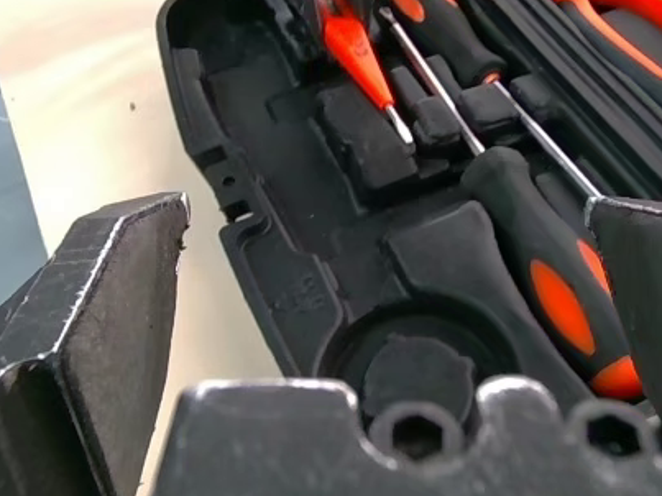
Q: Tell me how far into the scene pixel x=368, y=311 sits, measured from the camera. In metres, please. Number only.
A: 0.207
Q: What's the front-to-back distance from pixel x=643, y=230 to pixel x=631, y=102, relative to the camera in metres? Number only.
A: 0.144
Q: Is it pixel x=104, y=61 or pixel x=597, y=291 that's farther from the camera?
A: pixel x=104, y=61
